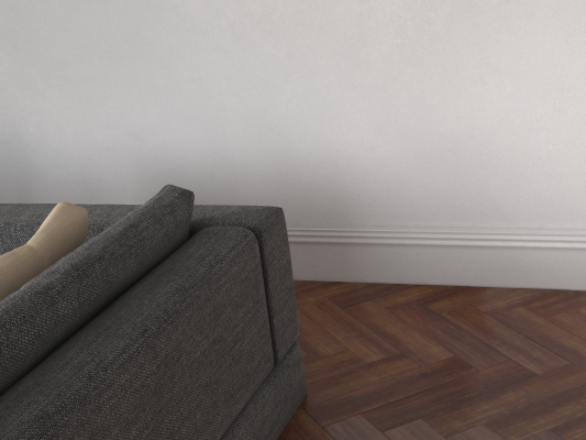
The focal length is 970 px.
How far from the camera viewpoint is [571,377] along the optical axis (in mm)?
3055

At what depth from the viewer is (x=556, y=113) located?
11.4 ft

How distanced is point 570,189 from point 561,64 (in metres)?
0.47

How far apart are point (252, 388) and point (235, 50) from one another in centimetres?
157

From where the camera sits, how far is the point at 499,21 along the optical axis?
344 cm

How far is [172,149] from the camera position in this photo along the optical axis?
4.09m

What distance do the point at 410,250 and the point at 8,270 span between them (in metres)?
1.92

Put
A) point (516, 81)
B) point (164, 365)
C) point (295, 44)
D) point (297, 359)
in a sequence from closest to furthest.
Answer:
point (164, 365) < point (297, 359) < point (516, 81) < point (295, 44)

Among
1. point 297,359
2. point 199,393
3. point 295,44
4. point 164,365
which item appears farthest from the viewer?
point 295,44

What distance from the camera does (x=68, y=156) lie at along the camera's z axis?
14.1 ft

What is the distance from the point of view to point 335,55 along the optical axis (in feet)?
12.1

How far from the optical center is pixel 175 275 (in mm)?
2492

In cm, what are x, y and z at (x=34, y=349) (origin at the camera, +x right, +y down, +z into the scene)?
(-55, 27, 210)

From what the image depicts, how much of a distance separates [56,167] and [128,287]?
6.44ft

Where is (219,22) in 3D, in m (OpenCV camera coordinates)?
(-0.29, -0.77, 3.82)

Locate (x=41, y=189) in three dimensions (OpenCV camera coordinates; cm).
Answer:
(-113, -14, 440)

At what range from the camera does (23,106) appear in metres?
4.27

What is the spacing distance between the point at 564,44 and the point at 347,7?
801 mm

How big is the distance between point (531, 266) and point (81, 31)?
2052 mm

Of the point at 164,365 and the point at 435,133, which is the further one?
the point at 435,133

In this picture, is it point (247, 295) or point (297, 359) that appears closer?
point (247, 295)

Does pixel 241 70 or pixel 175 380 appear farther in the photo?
pixel 241 70

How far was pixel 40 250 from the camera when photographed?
2420mm
